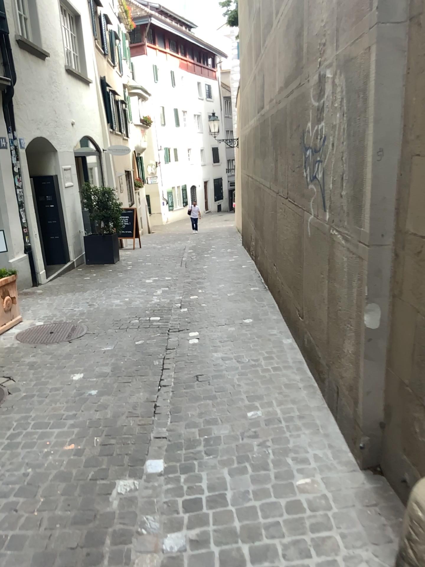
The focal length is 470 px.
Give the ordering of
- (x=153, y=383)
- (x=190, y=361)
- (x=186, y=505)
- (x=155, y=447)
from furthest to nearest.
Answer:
(x=190, y=361) > (x=153, y=383) > (x=155, y=447) > (x=186, y=505)

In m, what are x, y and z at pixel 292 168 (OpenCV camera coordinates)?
(0.67, -0.91, 3.92)

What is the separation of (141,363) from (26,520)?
73.5 inches

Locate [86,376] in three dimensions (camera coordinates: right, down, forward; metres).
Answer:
(-0.99, 0.79, 3.72)

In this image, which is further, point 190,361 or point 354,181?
point 190,361

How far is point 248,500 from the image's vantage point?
2184mm

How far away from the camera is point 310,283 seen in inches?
132

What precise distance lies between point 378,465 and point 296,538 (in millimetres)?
540

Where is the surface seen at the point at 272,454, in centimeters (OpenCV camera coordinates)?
(33, 95, 253)

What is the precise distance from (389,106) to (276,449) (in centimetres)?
180

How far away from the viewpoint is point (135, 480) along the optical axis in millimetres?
2412

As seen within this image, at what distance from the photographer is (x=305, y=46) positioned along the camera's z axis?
330 centimetres

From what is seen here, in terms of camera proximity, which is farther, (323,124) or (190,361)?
(190,361)

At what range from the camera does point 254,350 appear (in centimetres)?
405

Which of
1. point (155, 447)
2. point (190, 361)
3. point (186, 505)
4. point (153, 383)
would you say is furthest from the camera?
point (190, 361)

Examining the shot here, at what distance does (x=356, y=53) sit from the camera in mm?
2068

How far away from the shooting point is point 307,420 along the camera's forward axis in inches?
111

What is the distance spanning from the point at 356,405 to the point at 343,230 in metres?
0.87

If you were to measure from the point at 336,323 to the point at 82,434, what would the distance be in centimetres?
167

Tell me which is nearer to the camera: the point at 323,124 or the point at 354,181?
the point at 354,181

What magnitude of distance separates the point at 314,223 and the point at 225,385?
132 cm

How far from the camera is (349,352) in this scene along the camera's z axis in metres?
2.31

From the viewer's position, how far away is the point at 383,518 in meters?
1.97
